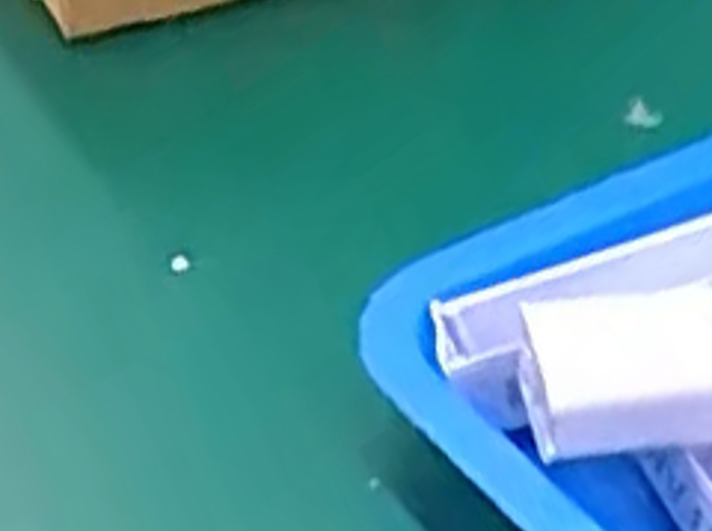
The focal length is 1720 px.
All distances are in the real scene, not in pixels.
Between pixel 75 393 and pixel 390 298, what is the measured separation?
1.830ft

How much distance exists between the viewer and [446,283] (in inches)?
17.59

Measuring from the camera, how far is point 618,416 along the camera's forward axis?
382 mm

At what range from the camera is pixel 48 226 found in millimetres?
898

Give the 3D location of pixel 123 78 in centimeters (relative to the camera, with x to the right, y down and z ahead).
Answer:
(-9.0, -7.2, 66.0)

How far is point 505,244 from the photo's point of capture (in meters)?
0.46

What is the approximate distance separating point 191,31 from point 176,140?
0.06 m

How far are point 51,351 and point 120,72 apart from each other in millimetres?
336

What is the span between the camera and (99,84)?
0.67 meters

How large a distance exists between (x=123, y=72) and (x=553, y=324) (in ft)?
1.01

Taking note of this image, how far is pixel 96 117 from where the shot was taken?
0.69m

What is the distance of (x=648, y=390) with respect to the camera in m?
0.38

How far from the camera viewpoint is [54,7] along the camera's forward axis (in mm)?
663

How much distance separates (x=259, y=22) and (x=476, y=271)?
242 millimetres

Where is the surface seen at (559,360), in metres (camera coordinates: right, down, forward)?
(0.045, 0.021, 0.383)

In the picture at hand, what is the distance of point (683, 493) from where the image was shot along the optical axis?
1.322 feet

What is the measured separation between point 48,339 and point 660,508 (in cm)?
60.2

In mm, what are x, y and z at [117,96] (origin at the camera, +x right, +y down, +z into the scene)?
(-94, -66, 673)
